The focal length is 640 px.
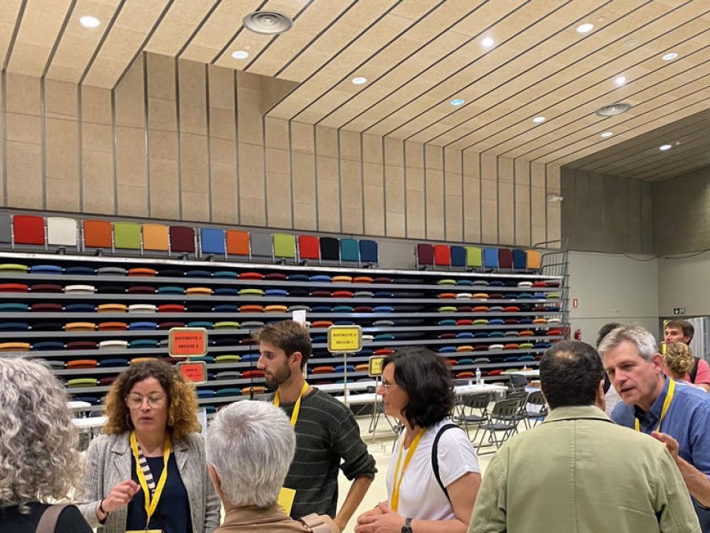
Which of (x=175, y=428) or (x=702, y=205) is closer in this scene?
(x=175, y=428)

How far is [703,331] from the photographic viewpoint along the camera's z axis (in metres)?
15.4

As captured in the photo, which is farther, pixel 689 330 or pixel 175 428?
pixel 689 330

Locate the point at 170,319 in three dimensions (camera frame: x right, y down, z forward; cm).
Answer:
(-279, 80, 989)

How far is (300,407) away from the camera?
8.62 ft

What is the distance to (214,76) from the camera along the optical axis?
1109 centimetres

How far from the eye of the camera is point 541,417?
9.21 m

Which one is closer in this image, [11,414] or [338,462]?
[11,414]

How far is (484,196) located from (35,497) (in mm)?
13520

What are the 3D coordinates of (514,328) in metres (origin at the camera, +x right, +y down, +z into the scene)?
(3.41, 1.31, 13.42)

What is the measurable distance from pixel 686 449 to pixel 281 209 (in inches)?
393

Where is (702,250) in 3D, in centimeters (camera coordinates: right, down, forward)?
(967, -44, 1717)

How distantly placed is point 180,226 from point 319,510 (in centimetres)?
853

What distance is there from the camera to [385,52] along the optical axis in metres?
8.79

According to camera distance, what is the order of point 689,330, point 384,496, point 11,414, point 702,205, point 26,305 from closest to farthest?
point 11,414 < point 689,330 < point 384,496 < point 26,305 < point 702,205

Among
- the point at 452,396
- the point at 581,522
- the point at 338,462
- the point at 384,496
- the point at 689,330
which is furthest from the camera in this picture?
the point at 384,496

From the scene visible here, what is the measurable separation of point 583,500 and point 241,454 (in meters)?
0.88

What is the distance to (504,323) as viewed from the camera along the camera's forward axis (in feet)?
43.8

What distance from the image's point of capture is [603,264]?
17451 mm

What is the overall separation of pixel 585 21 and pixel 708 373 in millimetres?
4975

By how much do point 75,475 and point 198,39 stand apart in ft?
26.6

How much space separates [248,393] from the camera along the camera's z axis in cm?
1017

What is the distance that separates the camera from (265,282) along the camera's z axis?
34.8 feet
